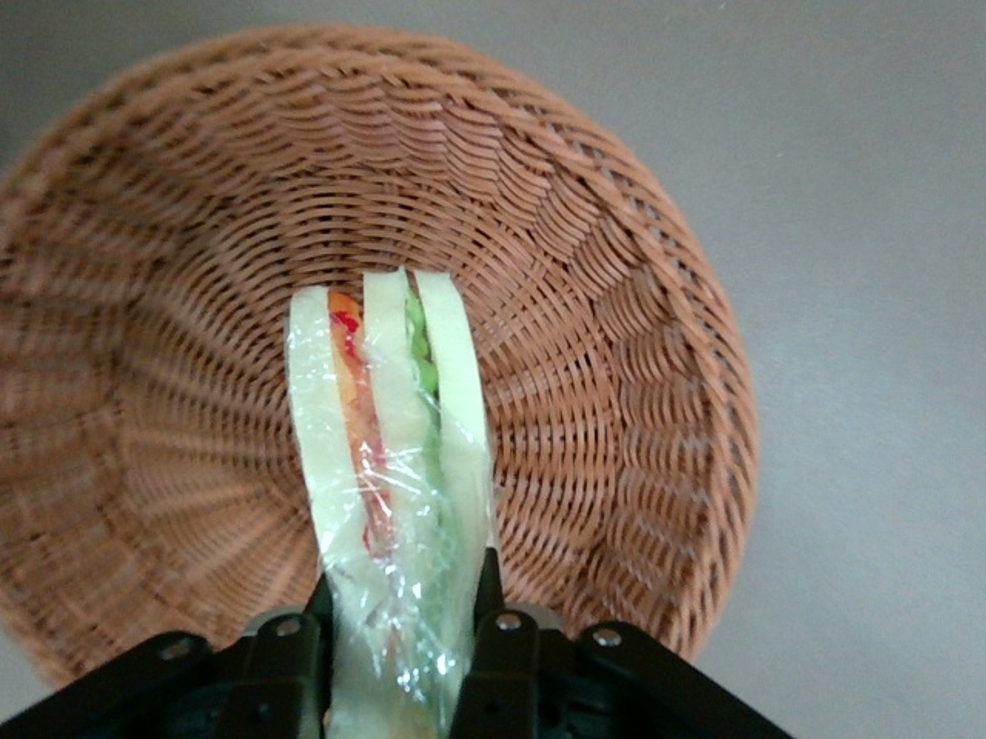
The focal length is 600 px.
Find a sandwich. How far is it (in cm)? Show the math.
Location: (393, 430)
Endpoints: (311, 515), (490, 496)
Size in pixels = √((490 − 311)² + (515 − 496)²) = 180 px
Real size ≈ 4.2 cm
Distance from the camera = focal length × real size ÷ size in pixels = 600 × 4.2 ÷ 180 = 14.0 cm
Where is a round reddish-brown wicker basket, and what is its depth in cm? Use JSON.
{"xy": [618, 354], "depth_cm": 23.7}
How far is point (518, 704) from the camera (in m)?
0.087
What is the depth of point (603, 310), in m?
0.231
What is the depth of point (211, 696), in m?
0.103
